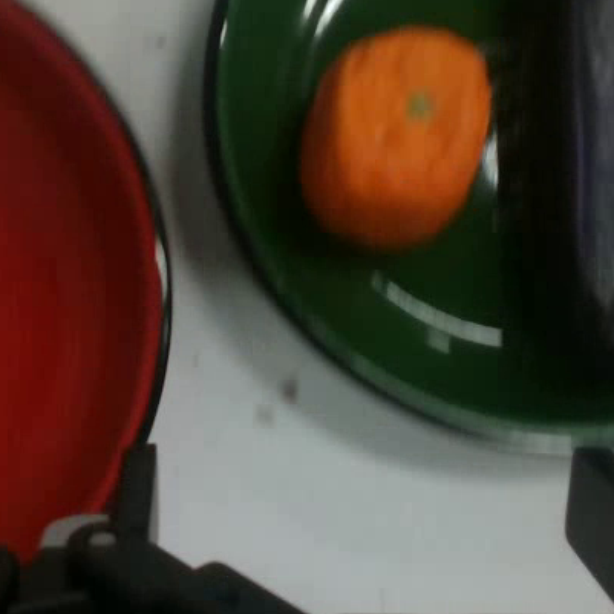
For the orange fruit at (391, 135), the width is 5.4 cm.
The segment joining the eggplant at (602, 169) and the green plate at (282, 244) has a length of 10.1 cm.
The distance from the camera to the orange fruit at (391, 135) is 27.6 cm.
